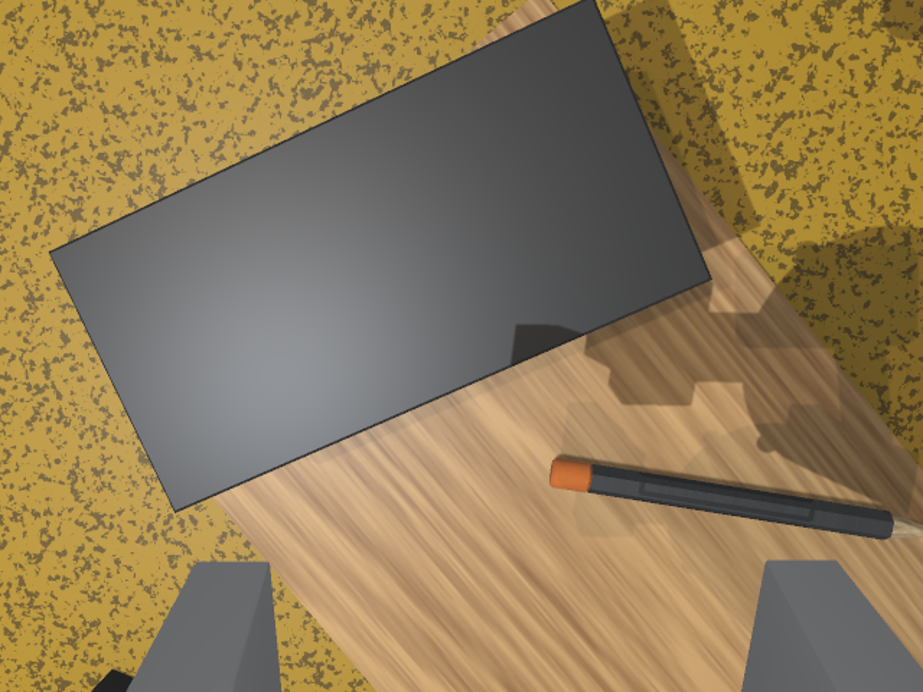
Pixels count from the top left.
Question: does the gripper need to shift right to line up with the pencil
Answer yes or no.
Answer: Yes.

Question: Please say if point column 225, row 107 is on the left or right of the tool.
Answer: Left.

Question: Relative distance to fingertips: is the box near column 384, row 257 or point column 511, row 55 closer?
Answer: The box near column 384, row 257.

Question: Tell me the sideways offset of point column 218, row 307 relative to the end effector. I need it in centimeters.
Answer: Left 6.8cm.

